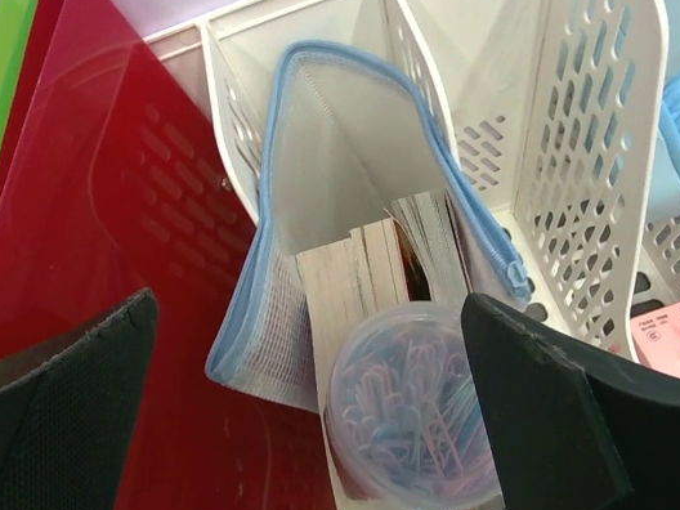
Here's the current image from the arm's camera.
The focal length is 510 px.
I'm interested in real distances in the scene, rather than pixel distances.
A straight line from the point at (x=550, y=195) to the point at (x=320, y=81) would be 0.181 meters long.
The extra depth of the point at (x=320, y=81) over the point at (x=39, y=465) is 0.164 meters.
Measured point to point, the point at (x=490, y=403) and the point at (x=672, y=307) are 0.255 meters apart.
